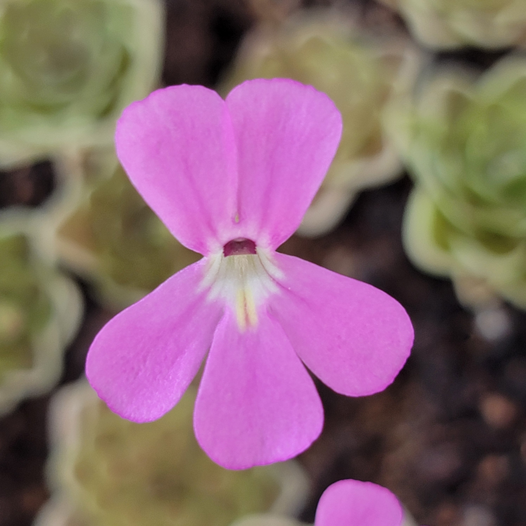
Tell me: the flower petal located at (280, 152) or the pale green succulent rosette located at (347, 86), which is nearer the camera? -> The flower petal is nearer the lens.
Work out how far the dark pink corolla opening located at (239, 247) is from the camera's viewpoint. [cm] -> 5.5 centimeters, roughly.
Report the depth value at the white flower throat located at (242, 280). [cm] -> Estimated at 6.0 centimeters.
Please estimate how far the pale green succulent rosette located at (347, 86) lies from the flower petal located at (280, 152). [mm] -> 29 millimeters
